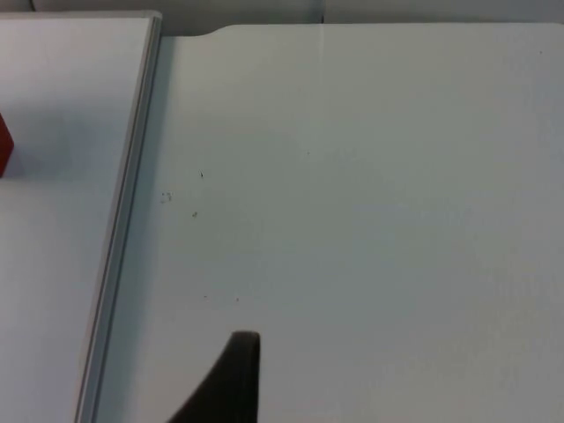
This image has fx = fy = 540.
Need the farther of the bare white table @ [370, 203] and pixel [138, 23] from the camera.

pixel [138, 23]

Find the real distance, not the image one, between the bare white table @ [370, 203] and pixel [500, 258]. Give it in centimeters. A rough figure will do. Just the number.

12

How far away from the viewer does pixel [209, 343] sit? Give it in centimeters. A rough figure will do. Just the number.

41

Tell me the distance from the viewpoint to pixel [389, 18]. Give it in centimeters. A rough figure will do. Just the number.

74

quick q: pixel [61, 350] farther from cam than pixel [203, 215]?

no

